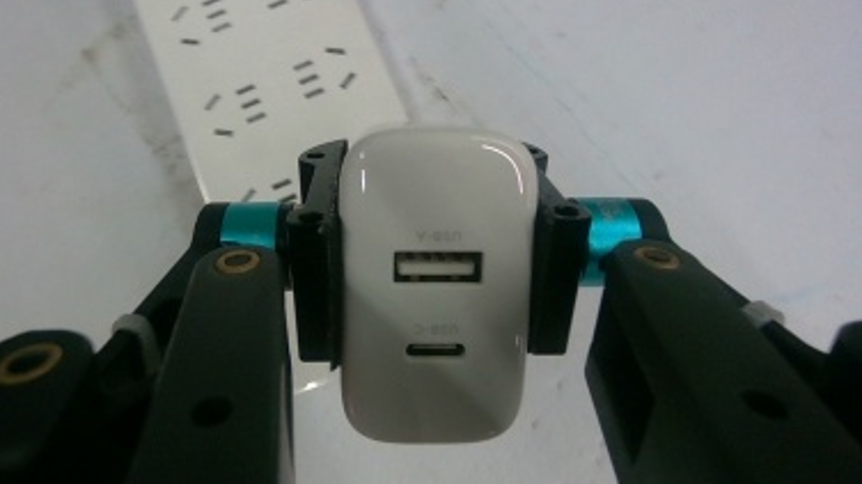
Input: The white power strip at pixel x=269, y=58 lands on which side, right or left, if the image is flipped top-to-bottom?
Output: left
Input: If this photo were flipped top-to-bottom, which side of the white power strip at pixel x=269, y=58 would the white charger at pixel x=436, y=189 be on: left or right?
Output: right
